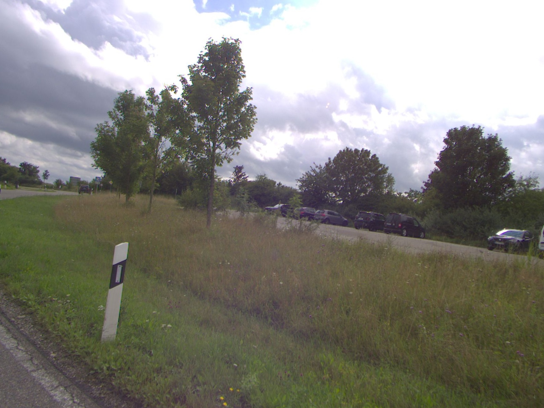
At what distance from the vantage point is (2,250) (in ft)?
21.8

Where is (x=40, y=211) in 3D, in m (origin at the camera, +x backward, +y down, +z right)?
(-17.12, 0.36, -11.58)

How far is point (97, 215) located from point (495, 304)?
14922 mm

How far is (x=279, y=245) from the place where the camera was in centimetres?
1027

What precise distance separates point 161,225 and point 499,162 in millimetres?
32519

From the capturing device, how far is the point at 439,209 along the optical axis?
33.2 meters

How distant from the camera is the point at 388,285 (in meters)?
5.77

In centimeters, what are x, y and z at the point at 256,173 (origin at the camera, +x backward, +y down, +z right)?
(-5596, -486, -248)

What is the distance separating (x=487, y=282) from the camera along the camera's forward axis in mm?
5828

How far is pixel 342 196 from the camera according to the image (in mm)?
44582

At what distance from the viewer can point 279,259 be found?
8360 mm

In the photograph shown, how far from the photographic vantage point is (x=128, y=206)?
20.6m

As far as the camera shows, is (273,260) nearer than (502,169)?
Yes

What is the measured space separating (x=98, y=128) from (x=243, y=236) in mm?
15593

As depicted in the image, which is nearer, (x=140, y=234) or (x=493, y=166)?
(x=140, y=234)

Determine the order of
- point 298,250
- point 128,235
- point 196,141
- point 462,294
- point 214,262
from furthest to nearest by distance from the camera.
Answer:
1. point 196,141
2. point 128,235
3. point 298,250
4. point 214,262
5. point 462,294

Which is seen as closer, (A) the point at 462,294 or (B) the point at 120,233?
(A) the point at 462,294

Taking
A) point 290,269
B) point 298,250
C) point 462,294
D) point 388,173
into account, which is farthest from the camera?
point 388,173

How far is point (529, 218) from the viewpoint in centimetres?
2874

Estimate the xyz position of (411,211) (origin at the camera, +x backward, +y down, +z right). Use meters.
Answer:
(-32.04, 0.73, 13.53)

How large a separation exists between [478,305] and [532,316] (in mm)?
689

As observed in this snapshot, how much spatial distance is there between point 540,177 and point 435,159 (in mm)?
8771

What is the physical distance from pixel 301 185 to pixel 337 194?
6.64 meters
